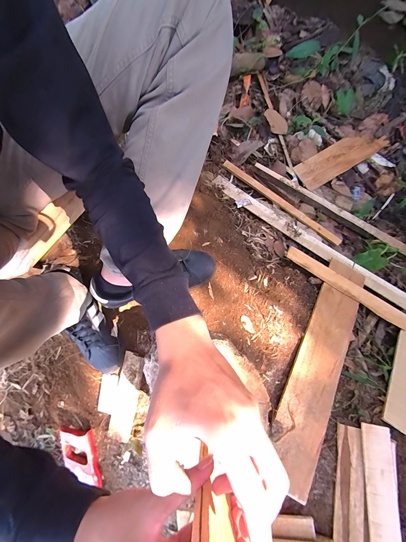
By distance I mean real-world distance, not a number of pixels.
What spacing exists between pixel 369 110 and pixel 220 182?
573mm

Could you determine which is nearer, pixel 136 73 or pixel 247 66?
pixel 136 73

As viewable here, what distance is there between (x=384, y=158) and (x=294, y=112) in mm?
347

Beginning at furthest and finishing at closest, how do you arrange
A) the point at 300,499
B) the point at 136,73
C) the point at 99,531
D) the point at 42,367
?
the point at 42,367 → the point at 300,499 → the point at 136,73 → the point at 99,531

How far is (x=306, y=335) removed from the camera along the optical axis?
54.3 cm

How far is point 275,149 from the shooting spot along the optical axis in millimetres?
794

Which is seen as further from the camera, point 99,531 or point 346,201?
point 346,201

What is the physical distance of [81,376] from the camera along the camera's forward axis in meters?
0.574

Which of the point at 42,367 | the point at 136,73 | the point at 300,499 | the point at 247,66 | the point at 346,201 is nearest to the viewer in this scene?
the point at 136,73

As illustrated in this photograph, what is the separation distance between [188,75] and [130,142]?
0.387ft

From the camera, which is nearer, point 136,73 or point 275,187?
point 136,73

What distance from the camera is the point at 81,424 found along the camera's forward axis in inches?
21.06

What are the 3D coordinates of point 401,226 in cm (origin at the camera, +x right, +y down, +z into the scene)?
(68.0, -15.3, 78.4)

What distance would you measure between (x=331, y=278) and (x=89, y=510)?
0.626 metres

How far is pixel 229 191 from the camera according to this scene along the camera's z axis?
0.728 m

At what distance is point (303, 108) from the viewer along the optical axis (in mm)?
810

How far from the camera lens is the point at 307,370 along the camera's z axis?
1.664ft

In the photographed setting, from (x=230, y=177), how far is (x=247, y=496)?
0.776 m

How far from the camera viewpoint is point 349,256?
2.283 feet

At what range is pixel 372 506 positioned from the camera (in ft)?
1.383

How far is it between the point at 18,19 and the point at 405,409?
2.674 feet

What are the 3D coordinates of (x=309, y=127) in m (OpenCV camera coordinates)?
(0.366, -0.496, 0.789)

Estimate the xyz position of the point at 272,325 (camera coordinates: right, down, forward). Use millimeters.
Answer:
(164, 128, 538)
